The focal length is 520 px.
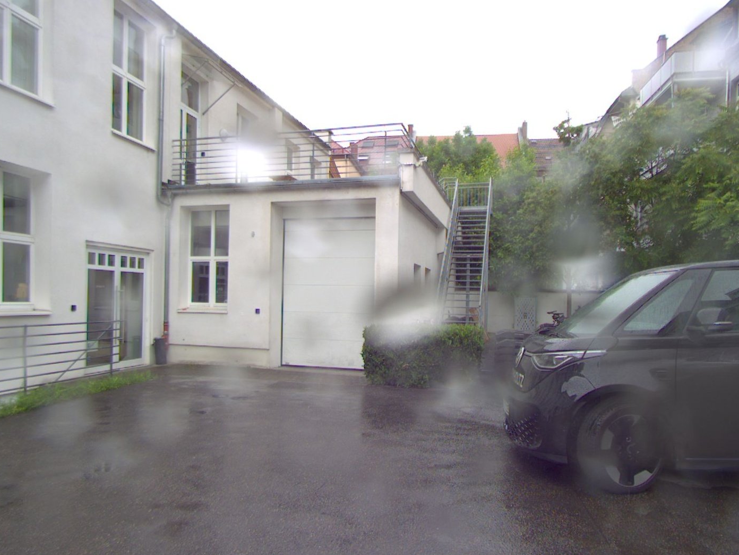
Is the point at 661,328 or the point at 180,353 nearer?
the point at 661,328

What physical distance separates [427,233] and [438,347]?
22.9ft

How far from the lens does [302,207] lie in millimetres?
12262

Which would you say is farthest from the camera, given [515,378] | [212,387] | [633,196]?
[633,196]

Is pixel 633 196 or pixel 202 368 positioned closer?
pixel 202 368

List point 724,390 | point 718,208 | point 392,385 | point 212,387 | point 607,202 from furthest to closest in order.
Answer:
point 607,202 > point 718,208 > point 212,387 > point 392,385 > point 724,390

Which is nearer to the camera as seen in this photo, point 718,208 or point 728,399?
point 728,399

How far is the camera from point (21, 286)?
942 cm

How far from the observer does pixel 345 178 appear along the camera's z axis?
443 inches

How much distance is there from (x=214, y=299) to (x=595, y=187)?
1293 cm

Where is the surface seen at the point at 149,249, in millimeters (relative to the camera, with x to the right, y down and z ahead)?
(-5141, -641, 12178)

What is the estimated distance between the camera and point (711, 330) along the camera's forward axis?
4.21 metres

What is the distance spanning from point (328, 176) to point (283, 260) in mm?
2229

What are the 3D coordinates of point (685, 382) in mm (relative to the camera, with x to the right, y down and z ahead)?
(2491, 796, 4138)

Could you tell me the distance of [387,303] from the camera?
432 inches

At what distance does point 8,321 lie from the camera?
866 centimetres

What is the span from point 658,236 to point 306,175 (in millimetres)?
11099

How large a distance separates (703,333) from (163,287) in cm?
1114

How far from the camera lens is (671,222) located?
49.6 feet

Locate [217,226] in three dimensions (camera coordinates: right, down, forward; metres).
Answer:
(-4.37, -1.39, 14.95)

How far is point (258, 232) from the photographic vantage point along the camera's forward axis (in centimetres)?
1184

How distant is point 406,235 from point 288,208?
9.41 feet

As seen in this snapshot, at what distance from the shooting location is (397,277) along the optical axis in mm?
11366
